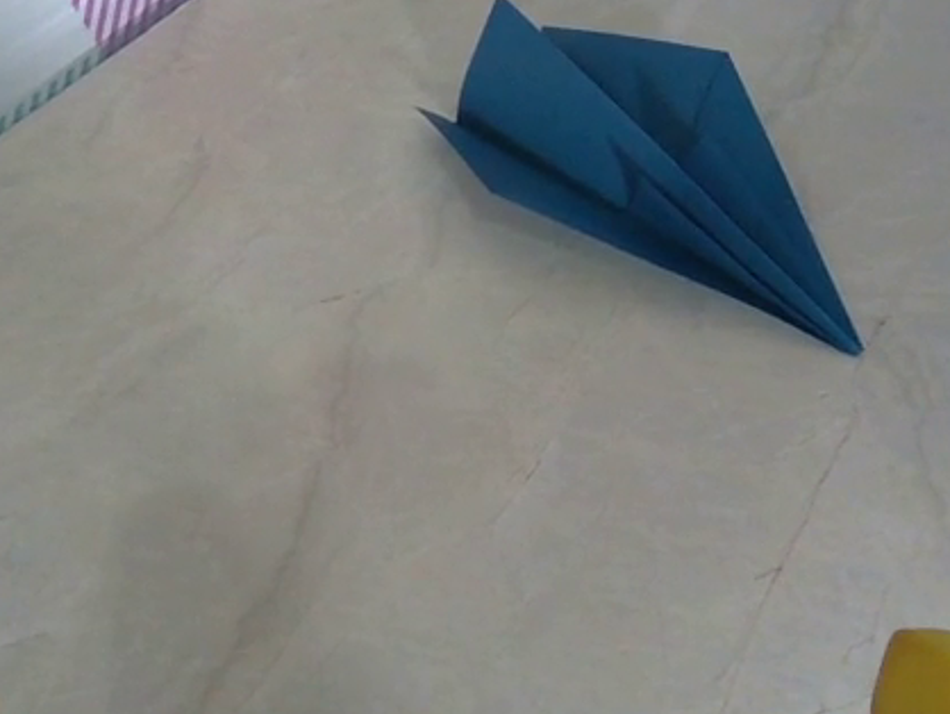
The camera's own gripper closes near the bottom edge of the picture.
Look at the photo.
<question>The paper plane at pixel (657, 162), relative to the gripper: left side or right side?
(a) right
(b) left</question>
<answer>(a)</answer>
